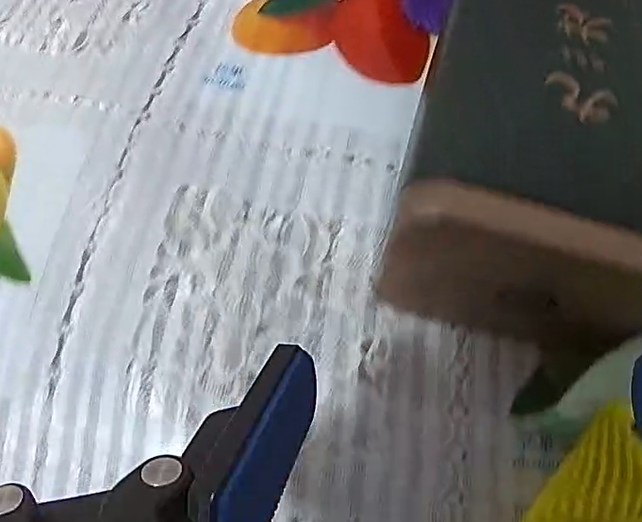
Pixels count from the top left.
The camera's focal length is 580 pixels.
Does the fruit-print tabletop seen at (41, 80) lie beyond 30 cm of the camera?
1) Yes
2) No

2

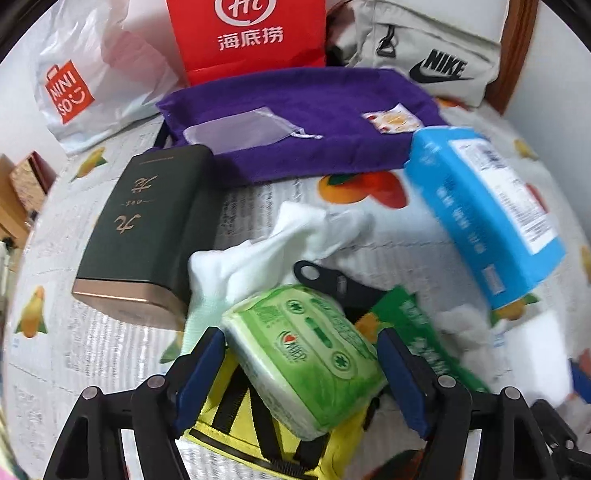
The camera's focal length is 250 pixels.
Does the spot at pixel (381, 70) lie beyond 60 cm of the camera?
1) No
2) Yes

1

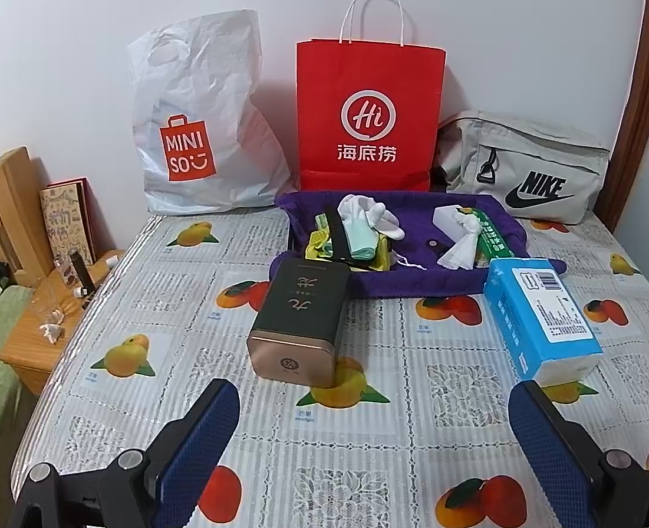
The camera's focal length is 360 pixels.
Does the spot at pixel (434, 250) lie beyond 100 cm of the camera?
1) No
2) Yes

1

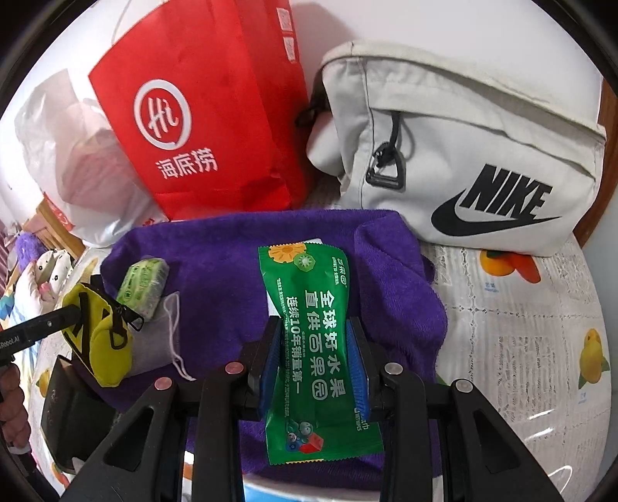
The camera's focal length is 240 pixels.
Does the green tissue pack seen at (145, 285) lie beyond 50 cm of the camera?
1) No
2) Yes

1

